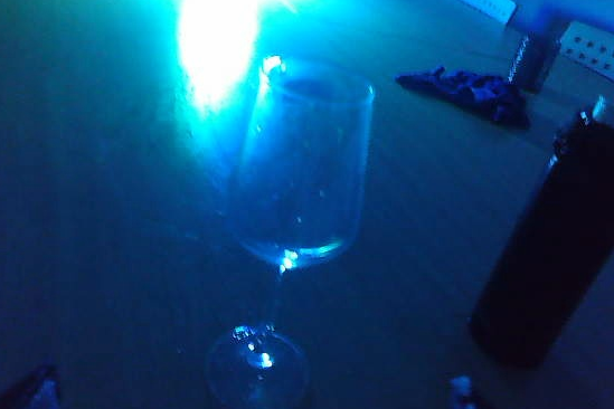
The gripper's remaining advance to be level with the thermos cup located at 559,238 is 8.9 in.
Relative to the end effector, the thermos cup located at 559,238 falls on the right.
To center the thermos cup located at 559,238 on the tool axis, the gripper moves 7.2 in to the right and 4.8 in down.
